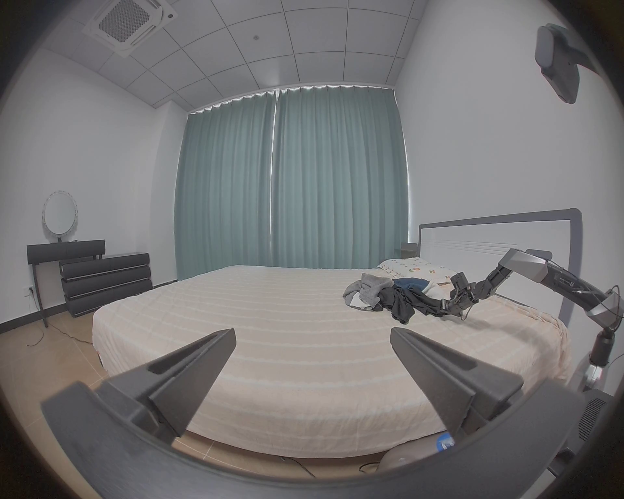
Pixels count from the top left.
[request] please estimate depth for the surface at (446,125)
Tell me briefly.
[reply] The surface at (446,125) sits about 0.93 metres away.
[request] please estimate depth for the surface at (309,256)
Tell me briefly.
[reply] The surface at (309,256) sits about 2.01 metres away.
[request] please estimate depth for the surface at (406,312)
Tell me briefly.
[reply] The surface at (406,312) sits about 0.61 metres away.
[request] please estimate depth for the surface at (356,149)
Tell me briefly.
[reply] The surface at (356,149) sits about 1.84 metres away.
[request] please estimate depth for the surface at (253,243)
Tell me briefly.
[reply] The surface at (253,243) sits about 2.06 metres away.
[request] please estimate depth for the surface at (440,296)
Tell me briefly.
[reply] The surface at (440,296) sits about 0.67 metres away.
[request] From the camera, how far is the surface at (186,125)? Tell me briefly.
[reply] 2.03 metres.
